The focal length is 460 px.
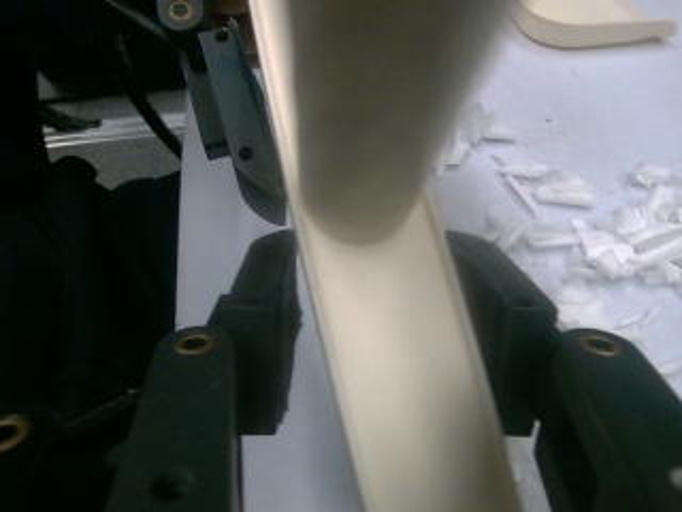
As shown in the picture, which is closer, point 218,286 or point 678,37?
point 218,286

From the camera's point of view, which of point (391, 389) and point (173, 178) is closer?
point (391, 389)

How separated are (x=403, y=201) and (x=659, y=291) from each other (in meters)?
0.18

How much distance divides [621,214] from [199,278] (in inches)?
8.45

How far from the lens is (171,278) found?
0.936 feet

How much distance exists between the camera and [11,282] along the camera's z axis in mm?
231

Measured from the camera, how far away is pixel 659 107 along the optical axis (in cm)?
29.3

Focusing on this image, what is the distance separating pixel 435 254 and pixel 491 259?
0.01 metres

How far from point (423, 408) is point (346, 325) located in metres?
0.02

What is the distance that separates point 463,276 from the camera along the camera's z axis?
0.307ft

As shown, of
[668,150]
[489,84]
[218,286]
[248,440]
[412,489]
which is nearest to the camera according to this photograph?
[412,489]

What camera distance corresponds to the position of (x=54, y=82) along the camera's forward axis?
135.4cm

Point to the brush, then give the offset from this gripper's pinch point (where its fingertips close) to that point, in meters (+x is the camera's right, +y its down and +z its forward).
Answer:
(393, 321), offset (0.003, 0.005, -0.029)

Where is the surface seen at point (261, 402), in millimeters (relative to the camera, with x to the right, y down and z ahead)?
(-13, 24, 76)

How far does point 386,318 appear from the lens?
0.08m

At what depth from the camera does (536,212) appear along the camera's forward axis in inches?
9.46

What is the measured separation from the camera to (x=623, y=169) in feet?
0.85

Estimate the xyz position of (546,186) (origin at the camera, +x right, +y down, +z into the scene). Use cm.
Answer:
(11.1, -3.7, 25.1)
